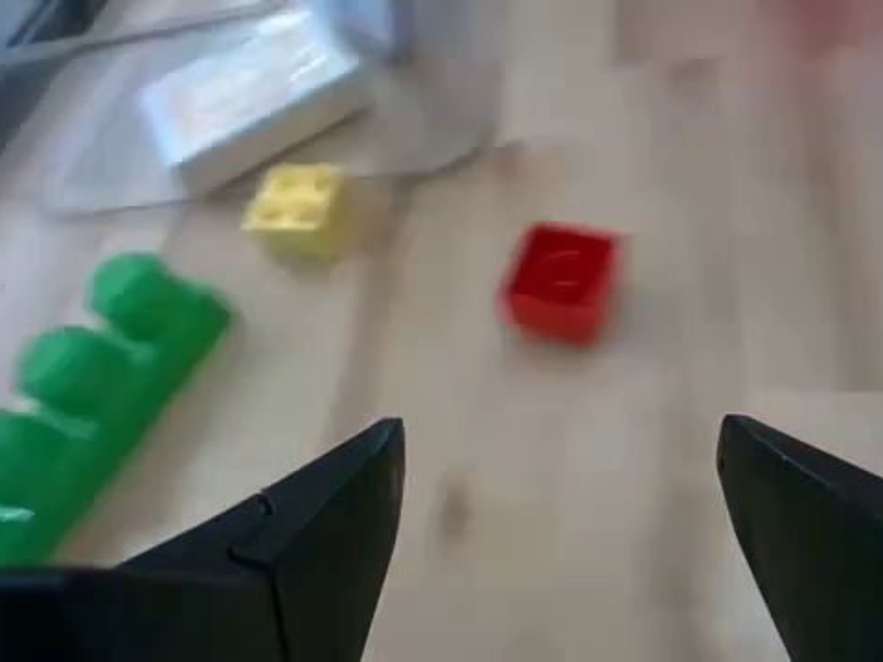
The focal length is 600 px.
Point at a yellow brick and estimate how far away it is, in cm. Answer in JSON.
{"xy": [295, 221], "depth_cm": 22.4}
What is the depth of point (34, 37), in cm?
33.1
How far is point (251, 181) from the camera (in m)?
0.27
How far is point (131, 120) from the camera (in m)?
0.30
